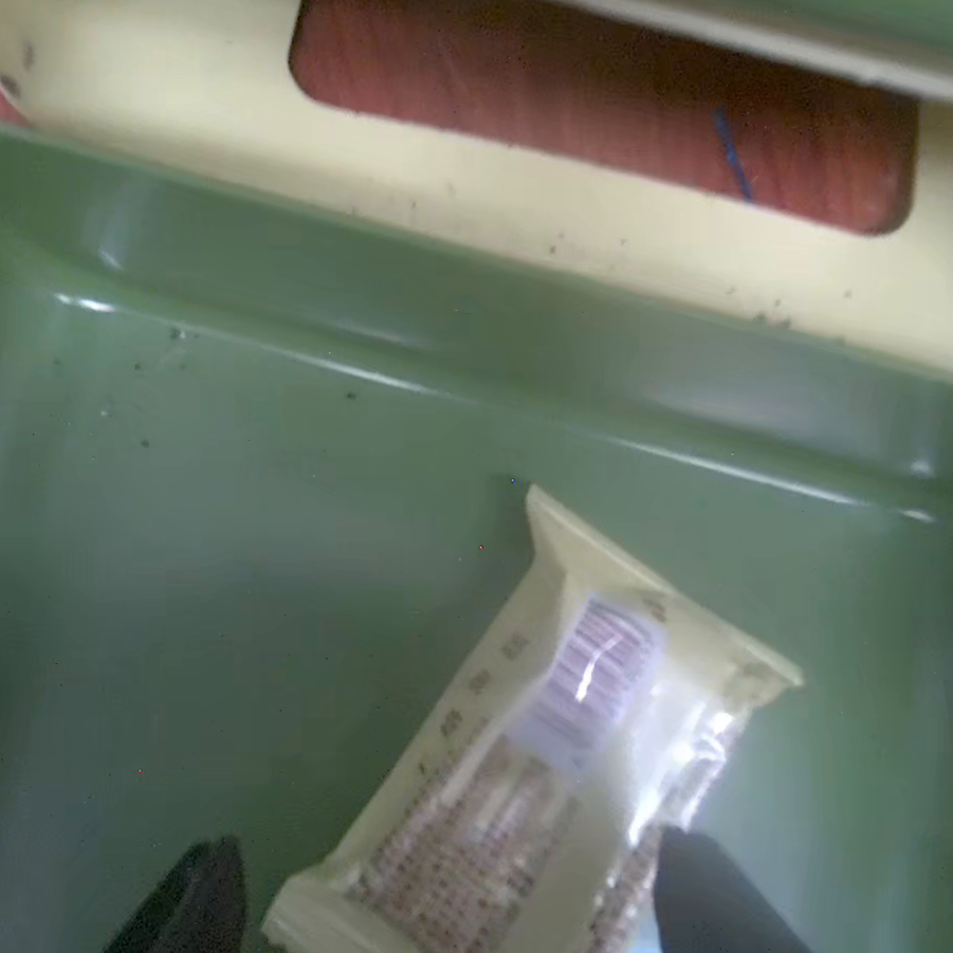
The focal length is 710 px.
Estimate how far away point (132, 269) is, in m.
0.124
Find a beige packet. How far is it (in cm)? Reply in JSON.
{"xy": [466, 912], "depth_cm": 11.7}
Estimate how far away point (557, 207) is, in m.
0.137
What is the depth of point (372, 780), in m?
0.122
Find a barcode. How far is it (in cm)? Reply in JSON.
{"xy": [608, 653], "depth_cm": 12.0}
